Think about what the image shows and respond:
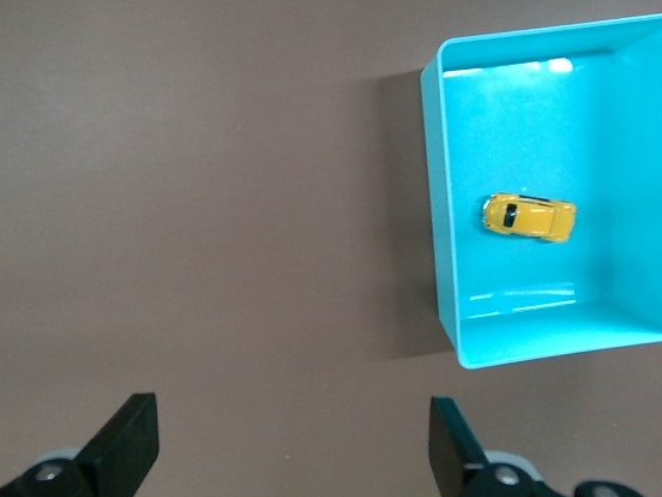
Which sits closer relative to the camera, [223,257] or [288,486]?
[223,257]

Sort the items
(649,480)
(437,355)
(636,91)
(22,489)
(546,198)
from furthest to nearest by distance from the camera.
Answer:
(649,480)
(437,355)
(546,198)
(636,91)
(22,489)

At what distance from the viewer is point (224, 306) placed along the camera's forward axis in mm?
551

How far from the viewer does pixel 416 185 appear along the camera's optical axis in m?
0.535

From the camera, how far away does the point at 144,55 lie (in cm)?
48.7

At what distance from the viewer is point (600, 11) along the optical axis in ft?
1.657

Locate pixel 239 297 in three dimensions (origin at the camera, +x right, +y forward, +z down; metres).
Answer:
(-0.108, 0.550, 0.057)

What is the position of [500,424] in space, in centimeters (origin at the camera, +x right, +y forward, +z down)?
(22.1, 60.7, 22.9)

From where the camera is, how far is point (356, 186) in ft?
1.740

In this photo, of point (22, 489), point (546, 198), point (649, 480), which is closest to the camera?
point (22, 489)

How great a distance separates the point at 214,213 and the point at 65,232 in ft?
0.559

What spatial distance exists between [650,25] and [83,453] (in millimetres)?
537

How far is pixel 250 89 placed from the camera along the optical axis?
0.501m

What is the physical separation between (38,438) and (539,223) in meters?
0.652

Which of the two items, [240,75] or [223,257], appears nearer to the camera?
[240,75]

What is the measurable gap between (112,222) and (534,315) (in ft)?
1.657

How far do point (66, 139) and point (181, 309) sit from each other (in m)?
0.227

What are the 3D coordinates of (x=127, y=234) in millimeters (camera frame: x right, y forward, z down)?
(-232, 526, -16)

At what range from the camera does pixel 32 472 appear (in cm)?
10.5

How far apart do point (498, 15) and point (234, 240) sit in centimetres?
38.5

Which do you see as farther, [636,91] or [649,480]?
[649,480]

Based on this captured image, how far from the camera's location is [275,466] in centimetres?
60.0

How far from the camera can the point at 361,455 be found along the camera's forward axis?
604mm
